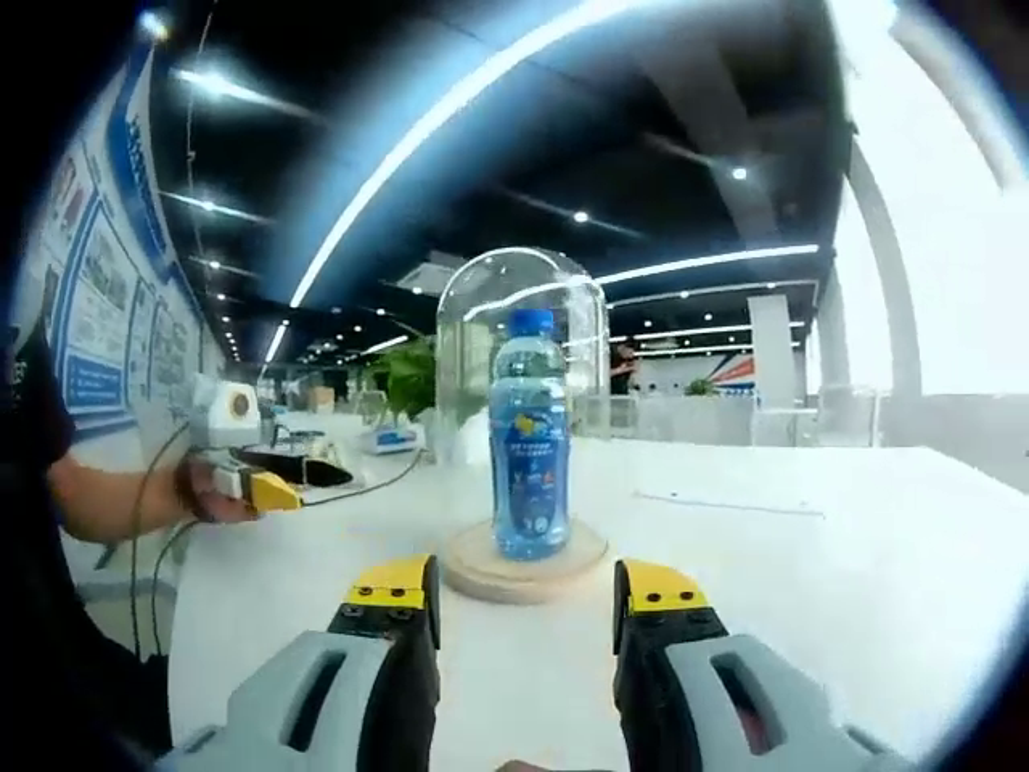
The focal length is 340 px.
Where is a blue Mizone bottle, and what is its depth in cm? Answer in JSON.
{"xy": [531, 435], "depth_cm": 25.3}
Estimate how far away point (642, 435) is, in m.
1.204
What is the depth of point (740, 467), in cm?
62.2
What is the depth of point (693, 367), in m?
4.710
